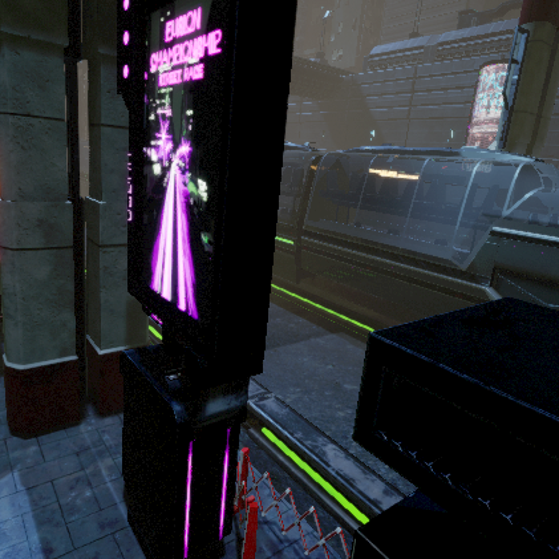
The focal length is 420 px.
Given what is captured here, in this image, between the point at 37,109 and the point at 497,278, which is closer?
the point at 37,109

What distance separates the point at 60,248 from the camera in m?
5.97

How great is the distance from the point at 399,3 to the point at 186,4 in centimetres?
4924

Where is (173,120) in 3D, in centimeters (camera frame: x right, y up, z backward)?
(-96, 143, -372)

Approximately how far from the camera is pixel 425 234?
47.8 feet

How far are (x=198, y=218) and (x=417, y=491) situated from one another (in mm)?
2657

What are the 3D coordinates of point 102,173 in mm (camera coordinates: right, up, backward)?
(-2618, 1579, -6101)

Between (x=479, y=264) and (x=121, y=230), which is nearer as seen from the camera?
(x=121, y=230)

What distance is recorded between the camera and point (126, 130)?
20.2 feet

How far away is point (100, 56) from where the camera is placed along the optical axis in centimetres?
568

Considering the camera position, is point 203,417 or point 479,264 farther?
point 479,264

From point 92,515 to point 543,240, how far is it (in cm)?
994

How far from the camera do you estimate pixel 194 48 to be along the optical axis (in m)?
3.32

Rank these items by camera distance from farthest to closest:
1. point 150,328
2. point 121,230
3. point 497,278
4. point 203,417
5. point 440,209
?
point 150,328 → point 440,209 → point 497,278 → point 121,230 → point 203,417

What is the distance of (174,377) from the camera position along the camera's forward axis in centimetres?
409

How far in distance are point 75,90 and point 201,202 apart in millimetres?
4027

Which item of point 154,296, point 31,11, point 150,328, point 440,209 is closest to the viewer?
point 154,296

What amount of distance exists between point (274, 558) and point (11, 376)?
175 inches

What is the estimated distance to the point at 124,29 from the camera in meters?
4.14

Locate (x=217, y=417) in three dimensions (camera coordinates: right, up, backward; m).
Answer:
(-0.56, -1.21, -3.74)

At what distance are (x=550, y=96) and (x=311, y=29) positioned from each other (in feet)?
167

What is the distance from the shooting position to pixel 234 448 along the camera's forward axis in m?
4.29

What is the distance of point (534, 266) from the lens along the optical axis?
32.2ft
